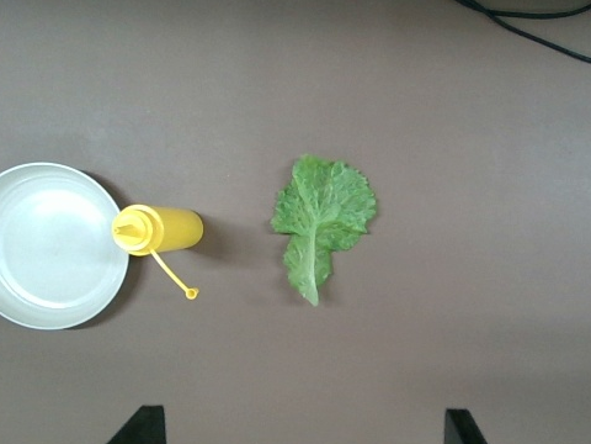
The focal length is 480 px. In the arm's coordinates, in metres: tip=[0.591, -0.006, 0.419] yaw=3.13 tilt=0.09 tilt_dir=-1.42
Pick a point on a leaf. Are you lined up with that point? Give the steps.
Leaf: pixel (325, 207)
Spot straight below the gripper: (333, 284)
Gap right in the picture ~ -0.008 m
Gap up in the picture ~ 0.093 m
Picture right, in the arm's axes = (cos(yaw), sin(yaw)) = (cos(3.13), sin(3.13)) = (-1.000, 0.012)
Picture up, in the arm's axes = (-sin(yaw), cos(yaw)) = (-0.012, -1.000)
Move = gap right * picture right + gap up * picture up = -0.008 * (-1.000, 0.012) + 0.093 * (-0.012, -1.000) = (0.007, -0.093) m
Goal = tip + move = (0.591, -0.006) + (0.007, -0.093) = (0.598, -0.099) m
Distance to move = sqrt(0.007**2 + (-0.093)**2) = 0.093 m
Lined up (within 0.02 m)? 0.093 >= 0.02, so no
